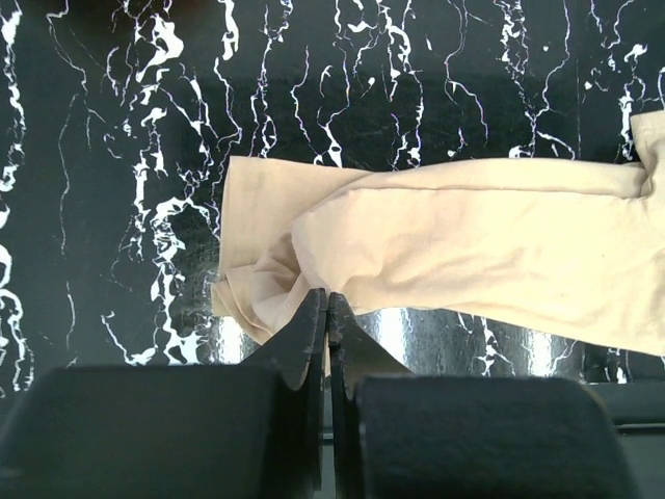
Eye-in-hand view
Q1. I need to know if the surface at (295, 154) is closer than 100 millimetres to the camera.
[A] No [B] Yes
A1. A

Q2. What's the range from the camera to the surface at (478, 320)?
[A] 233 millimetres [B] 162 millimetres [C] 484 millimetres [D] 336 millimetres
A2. D

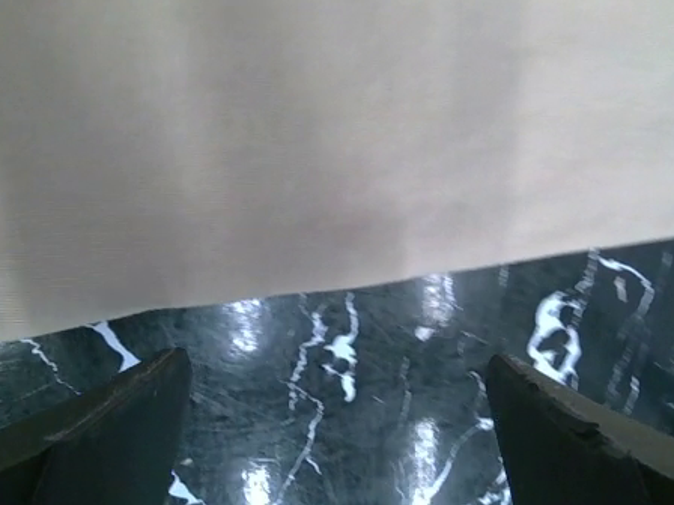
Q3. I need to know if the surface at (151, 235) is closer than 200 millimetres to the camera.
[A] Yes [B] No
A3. A

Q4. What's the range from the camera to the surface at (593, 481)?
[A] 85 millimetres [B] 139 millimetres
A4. A

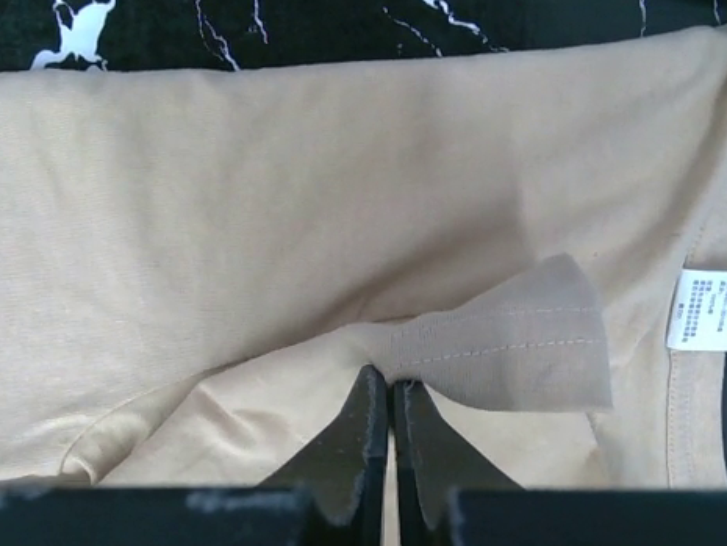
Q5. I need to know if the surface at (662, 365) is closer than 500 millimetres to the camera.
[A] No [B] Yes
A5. B

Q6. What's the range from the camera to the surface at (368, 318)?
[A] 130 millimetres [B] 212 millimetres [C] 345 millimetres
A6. B

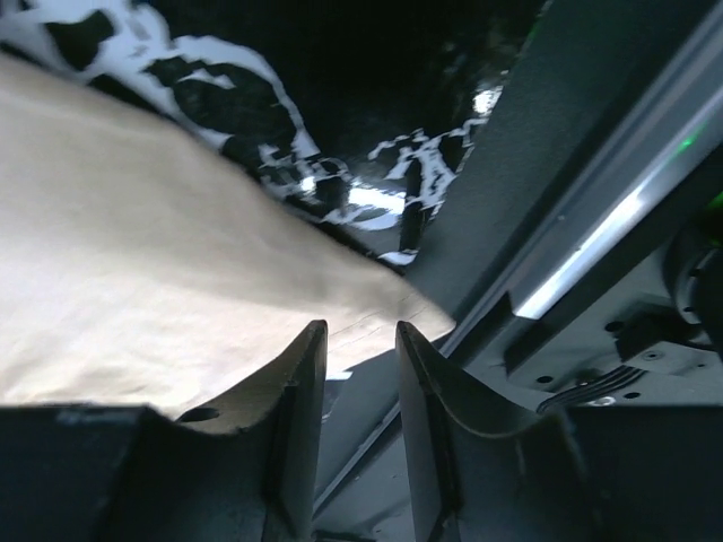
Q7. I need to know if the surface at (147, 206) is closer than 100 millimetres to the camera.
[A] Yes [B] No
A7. B

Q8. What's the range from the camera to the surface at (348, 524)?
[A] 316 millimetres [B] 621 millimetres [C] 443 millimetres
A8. C

